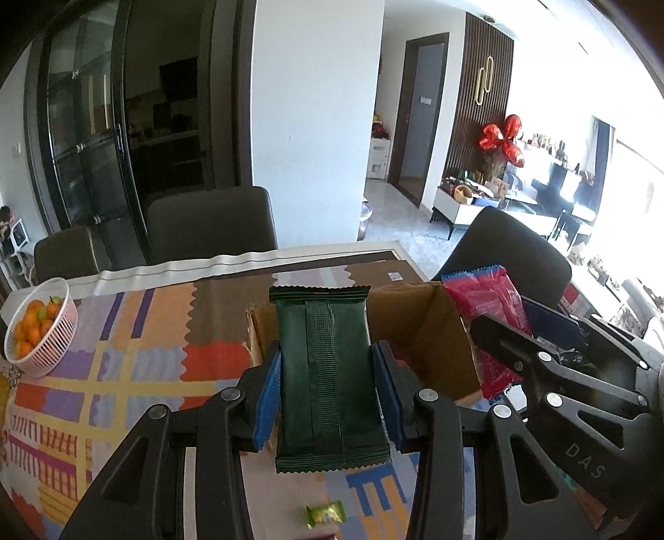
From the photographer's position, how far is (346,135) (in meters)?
1.125

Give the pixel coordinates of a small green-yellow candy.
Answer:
(325,514)

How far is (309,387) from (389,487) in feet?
0.840

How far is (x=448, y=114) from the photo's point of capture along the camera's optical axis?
184.4 cm

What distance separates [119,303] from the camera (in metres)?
0.416

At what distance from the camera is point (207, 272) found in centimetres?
51.4

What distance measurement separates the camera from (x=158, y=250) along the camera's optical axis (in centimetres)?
58.9

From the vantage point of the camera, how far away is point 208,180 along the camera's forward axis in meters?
1.342

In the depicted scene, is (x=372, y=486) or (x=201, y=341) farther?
(x=201, y=341)

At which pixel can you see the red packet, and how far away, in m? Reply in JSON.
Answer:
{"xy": [483, 295], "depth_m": 0.127}

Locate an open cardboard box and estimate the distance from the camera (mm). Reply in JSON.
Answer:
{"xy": [432, 323], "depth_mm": 322}

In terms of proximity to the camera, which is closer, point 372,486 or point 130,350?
point 372,486

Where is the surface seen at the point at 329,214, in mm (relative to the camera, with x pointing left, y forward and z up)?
(-2, 1409, 384)

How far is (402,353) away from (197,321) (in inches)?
14.05

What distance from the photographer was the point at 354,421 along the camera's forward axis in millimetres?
99

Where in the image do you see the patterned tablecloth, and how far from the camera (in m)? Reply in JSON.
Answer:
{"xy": [137, 352], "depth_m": 0.340}

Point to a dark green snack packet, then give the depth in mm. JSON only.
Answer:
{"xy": [327, 352], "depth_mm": 114}

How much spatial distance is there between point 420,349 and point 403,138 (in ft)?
11.223

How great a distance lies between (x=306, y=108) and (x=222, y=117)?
17.70 inches

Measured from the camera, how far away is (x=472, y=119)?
1.763m

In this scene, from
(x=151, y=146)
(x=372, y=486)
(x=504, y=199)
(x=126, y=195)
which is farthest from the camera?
(x=151, y=146)

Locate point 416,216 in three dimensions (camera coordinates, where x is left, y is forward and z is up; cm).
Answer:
(-94.2, 255.9, 70.6)
